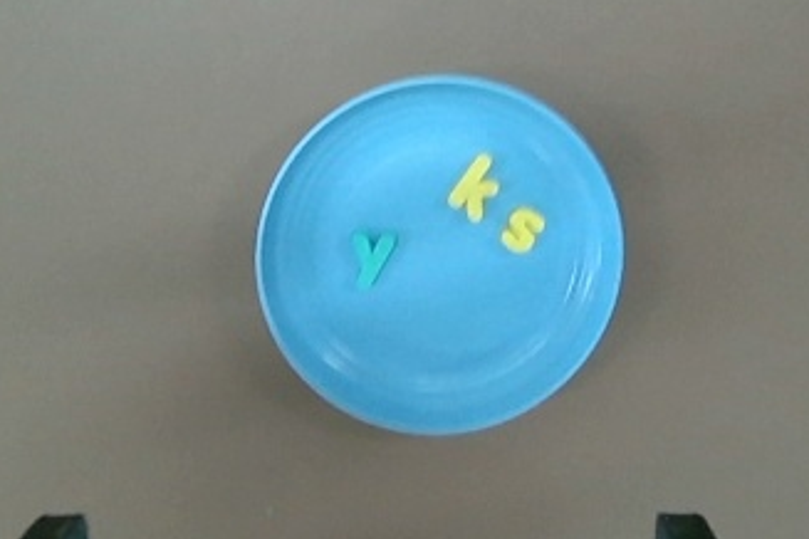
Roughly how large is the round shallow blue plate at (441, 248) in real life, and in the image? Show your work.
Actual size ≈ 19.6 cm
Edges: (258, 255), (622, 255)
Apparent size = 622 - 258 = 364 px
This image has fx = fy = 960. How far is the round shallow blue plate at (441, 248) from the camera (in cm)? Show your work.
Distance from the camera = focal length × actual size / apparent size = 960 × 19.6 / 364 = 51.7 cm
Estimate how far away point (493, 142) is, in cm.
52.2
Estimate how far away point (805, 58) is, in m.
0.537
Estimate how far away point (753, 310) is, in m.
0.559
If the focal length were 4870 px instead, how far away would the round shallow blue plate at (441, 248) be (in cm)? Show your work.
Distance from the camera = focal length × actual size / apparent size = 4870 × 19.6 / 364 = 262.2 cm
